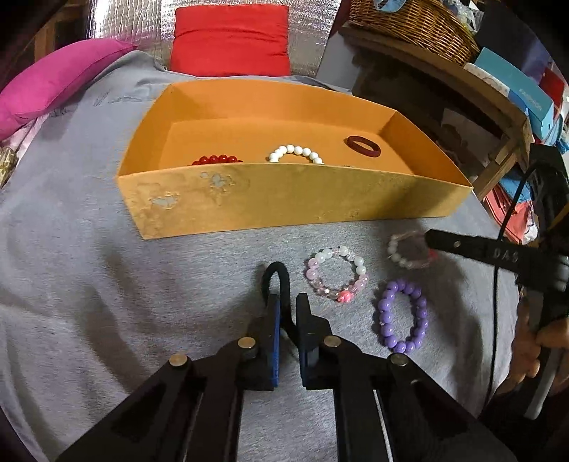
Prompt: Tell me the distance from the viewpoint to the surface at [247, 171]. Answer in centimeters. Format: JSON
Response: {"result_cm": 11.8}

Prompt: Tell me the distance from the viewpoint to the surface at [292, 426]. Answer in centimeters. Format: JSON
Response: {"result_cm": 9.6}

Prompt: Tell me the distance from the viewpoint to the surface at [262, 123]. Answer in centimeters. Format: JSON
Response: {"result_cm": 26.6}

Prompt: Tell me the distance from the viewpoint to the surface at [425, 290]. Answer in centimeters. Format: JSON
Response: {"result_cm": 16.8}

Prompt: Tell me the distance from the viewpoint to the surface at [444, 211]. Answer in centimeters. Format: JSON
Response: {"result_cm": 23.0}

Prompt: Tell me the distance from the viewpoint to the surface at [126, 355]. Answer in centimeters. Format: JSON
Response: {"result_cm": 9.8}

